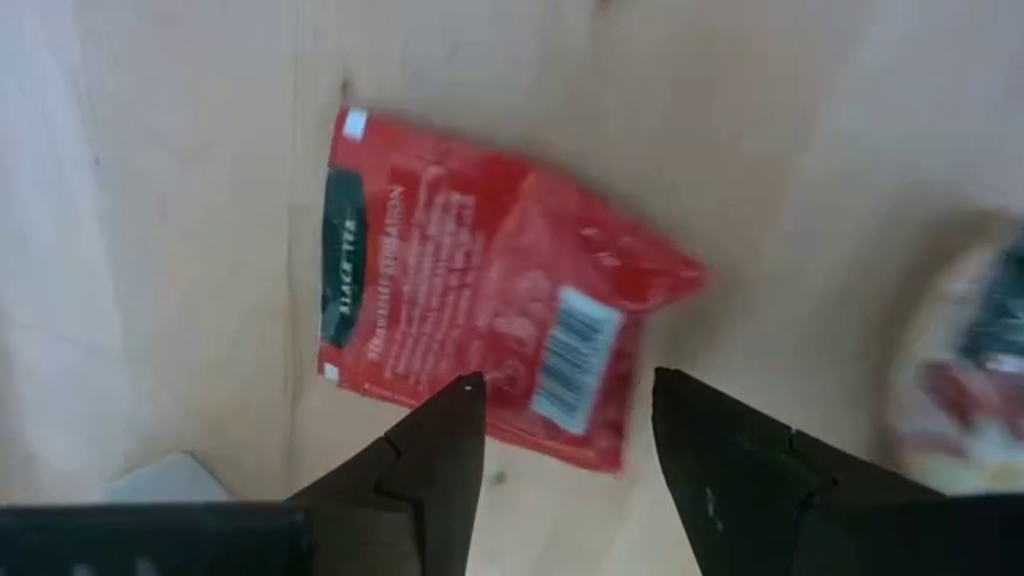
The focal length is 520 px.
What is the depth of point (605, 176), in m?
0.093
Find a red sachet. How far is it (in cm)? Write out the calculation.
Position in the image: (487, 312)
Edge pixels: (322, 236), (639, 341)
Size in the image = √((639 − 322)² + (341 − 236)²) = 334 px
Physical size ≈ 6.8 cm
Distance = focal length × physical size / size in the image = 520 × 6.8 / 334 = 10.6 cm
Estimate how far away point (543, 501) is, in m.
0.131
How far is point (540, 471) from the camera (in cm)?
12.6
